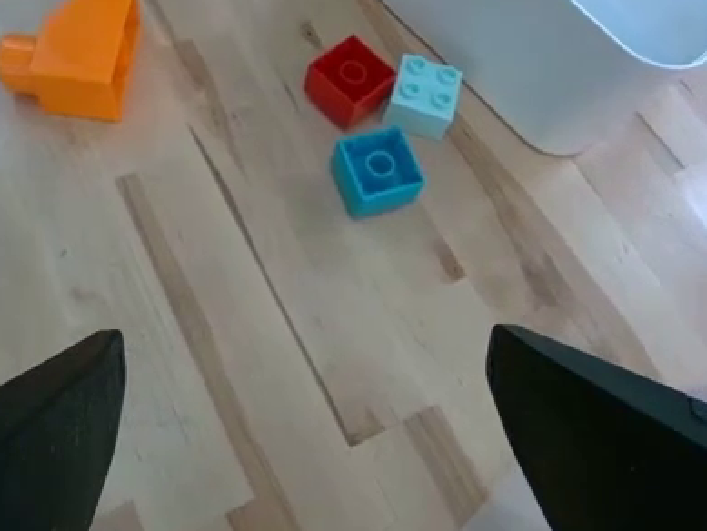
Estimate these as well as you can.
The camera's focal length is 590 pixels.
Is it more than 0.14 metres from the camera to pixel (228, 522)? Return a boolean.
True
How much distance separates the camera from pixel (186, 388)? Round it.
24 centimetres or so.
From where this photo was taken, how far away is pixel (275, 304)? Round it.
Looks like 26 centimetres.
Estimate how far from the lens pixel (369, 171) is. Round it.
It's roughly 27 centimetres from the lens.
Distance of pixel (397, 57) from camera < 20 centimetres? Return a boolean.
False
